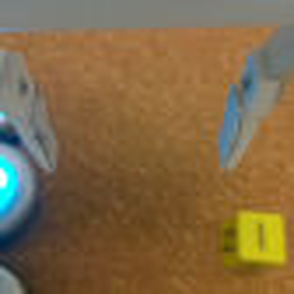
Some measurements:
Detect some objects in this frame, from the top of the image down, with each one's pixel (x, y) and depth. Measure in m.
1. white round blue light: [8, 180], 0.239 m
2. yellow cube: [253, 239], 0.261 m

